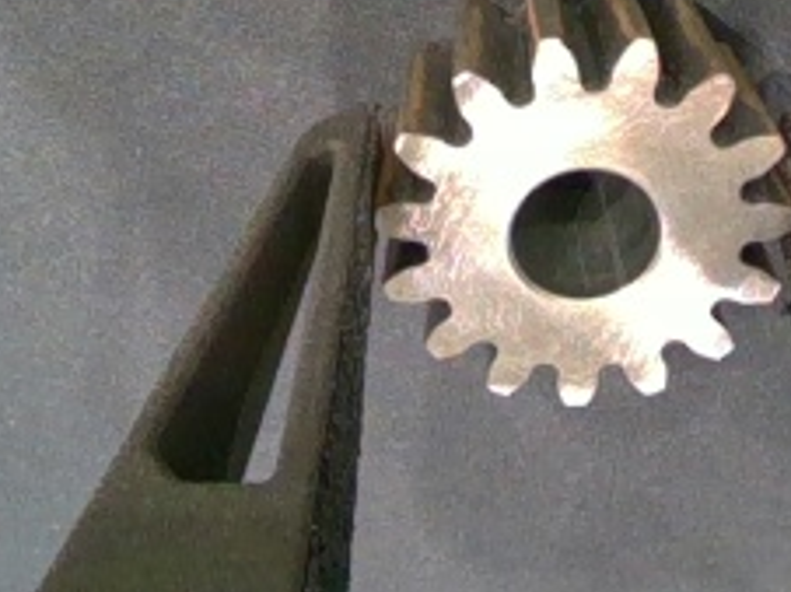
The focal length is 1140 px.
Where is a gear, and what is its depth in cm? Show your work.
Location: (593, 145)
Opposite edges: (393, 146), (790, 230)
Span in the image = sqrt((790 - 393)^2 + (230 - 146)^2) = 406 px
Physical span ≈ 4.3 cm
Distance = focal length * physical span / span in the image = 1140 * 4.3 / 406 = 12.1 cm
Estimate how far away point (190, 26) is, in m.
0.13
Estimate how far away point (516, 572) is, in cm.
17.2
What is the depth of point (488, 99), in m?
0.11
